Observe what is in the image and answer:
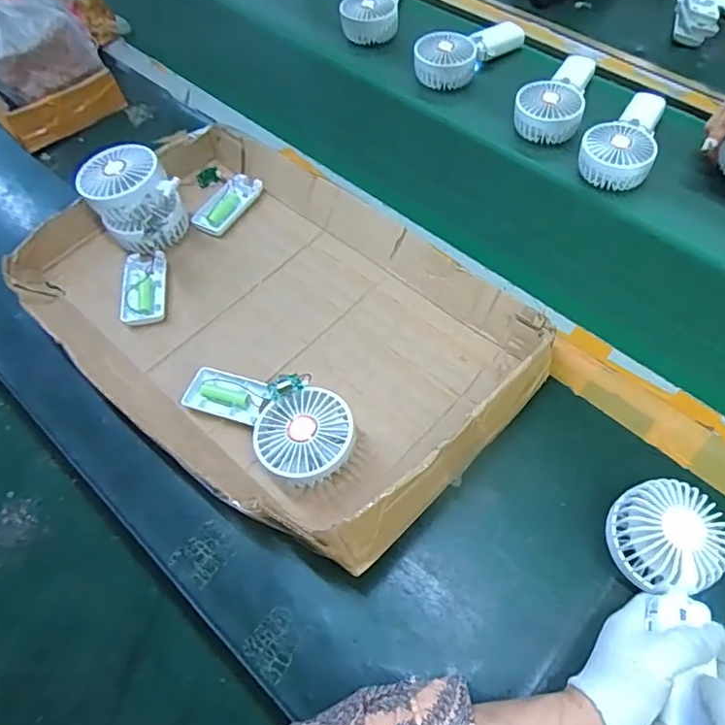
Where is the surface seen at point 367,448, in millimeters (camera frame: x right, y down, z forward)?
(7, 83, 511)

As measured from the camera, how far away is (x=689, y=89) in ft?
2.39

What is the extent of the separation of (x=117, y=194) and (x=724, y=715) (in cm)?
70.3

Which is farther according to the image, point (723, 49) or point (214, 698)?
point (214, 698)

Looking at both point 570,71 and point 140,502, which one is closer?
point 140,502

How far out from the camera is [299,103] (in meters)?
0.82

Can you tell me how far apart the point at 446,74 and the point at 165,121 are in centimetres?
40.8

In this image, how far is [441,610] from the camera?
0.43 meters

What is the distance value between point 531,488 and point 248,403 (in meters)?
0.28

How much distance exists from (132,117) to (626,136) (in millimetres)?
678

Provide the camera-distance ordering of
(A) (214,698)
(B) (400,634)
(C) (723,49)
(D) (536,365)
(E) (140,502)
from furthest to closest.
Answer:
(A) (214,698) > (C) (723,49) > (E) (140,502) > (D) (536,365) > (B) (400,634)

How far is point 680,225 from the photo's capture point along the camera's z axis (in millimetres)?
620

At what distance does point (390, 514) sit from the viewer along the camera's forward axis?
417 millimetres

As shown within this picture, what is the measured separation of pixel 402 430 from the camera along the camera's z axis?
517mm

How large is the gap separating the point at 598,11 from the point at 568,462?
2.598 feet

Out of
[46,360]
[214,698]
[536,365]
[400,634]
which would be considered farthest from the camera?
[214,698]

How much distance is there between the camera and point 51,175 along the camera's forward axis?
0.85 m

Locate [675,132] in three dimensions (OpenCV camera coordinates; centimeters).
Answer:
(40.8, -29.8, 67.7)

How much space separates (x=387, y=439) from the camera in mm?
513

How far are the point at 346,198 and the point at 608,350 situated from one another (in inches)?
13.59

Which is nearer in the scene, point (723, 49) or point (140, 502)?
point (140, 502)

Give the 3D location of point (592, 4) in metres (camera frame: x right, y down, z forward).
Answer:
(0.381, -0.585, 0.882)

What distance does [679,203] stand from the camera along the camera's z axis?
635 mm
